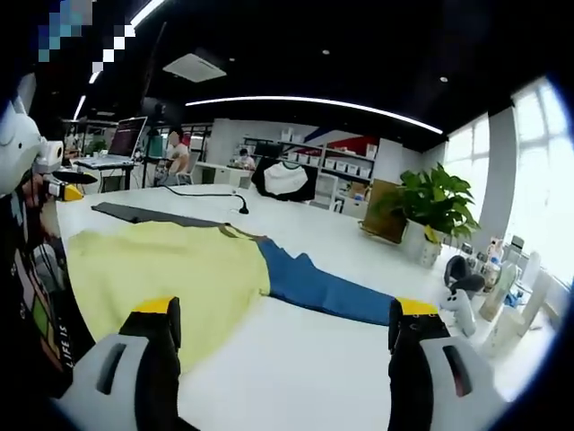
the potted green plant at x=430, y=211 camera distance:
0.50 m
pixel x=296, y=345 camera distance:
0.19 m
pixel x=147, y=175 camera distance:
1.93 m
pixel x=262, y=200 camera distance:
1.04 m
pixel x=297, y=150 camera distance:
5.42 m
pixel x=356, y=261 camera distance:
0.47 m
